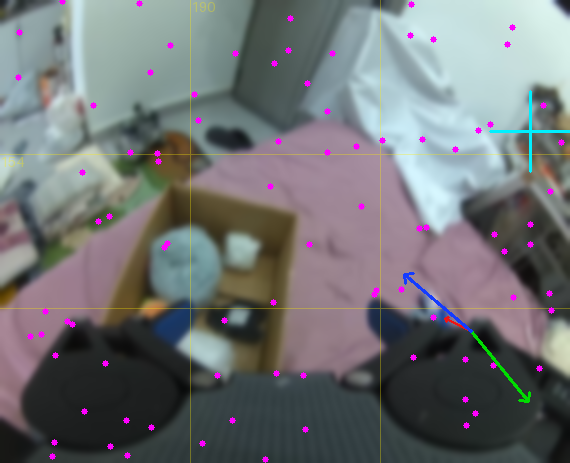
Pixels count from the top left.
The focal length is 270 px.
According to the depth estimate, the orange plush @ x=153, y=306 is 24.3 centimeters from the camera.
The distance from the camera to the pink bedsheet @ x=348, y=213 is 45.2 centimeters.
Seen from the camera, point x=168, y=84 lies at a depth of 110.2 centimeters.
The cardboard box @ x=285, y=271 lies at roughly 26.5 centimeters from the camera.
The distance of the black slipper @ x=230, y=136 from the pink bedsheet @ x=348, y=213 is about 88.5 centimeters.
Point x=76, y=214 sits 72.1 centimeters from the camera.
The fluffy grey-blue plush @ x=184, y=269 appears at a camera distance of 24.9 centimeters.
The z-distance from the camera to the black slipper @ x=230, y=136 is 114.5 centimeters.
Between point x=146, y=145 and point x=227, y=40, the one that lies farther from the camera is point x=227, y=40.
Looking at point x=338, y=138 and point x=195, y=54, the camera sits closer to point x=338, y=138.
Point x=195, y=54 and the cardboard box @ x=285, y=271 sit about 134.4 centimeters from each other.
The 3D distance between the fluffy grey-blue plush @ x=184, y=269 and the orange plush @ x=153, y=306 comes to 5.2 centimeters.
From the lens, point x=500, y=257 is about 50.9 centimeters away.
